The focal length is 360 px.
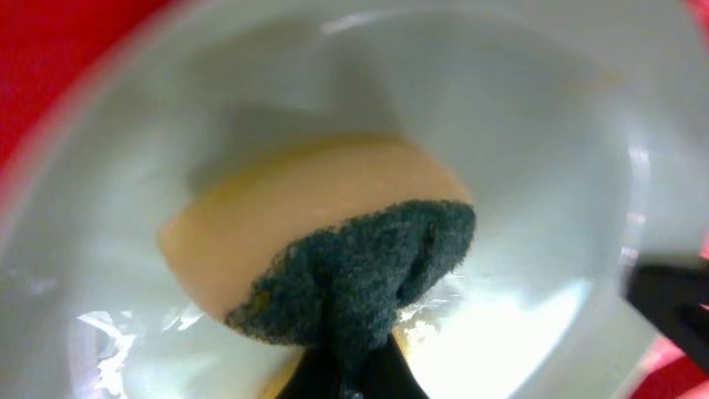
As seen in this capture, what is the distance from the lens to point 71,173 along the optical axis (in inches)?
2.62

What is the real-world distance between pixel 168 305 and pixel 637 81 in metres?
0.14

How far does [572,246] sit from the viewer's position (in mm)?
122

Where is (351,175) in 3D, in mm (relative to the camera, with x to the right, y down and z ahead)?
(-1, -6, 82)

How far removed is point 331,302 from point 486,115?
6.0cm

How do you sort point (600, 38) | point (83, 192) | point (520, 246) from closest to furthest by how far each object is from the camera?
1. point (83, 192)
2. point (600, 38)
3. point (520, 246)

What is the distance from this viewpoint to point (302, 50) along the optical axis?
0.231 feet

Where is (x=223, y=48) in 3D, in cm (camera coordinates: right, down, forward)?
(-2.4, -2.8, 6.6)

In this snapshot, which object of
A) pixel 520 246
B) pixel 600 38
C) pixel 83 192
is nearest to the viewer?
pixel 83 192

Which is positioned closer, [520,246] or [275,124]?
[275,124]

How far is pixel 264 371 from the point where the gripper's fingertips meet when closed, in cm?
2.9

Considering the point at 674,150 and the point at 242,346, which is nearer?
the point at 242,346

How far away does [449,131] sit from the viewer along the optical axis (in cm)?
9.1

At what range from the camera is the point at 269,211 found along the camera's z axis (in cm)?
7.8

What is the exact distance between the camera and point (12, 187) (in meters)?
0.06

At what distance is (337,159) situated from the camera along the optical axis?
8.3cm

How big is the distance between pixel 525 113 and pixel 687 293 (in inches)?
3.16

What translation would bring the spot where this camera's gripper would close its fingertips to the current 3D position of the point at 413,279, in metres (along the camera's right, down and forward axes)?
(0.015, -0.015, -0.010)

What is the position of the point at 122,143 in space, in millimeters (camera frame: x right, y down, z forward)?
(-44, -11, 68)

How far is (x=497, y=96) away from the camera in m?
0.09

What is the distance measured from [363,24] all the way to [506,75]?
3.8cm

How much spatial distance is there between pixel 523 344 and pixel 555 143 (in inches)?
3.07

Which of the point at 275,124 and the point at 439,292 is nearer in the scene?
the point at 275,124

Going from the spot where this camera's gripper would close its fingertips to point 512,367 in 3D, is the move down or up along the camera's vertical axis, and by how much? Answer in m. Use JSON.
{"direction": "down", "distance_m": 0.031}

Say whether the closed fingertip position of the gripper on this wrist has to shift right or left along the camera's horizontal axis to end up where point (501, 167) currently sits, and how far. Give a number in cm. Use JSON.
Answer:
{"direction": "right", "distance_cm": 4.1}

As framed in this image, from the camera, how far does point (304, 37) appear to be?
6.9 centimetres

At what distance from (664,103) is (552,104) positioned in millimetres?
41
